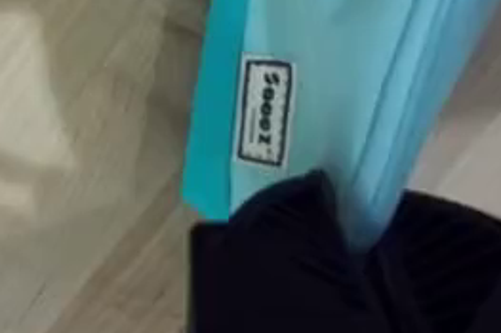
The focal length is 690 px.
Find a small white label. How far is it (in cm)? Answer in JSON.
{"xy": [267, 111], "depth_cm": 19.9}
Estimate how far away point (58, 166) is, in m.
0.25
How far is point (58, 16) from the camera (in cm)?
23.6
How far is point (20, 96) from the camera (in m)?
0.24
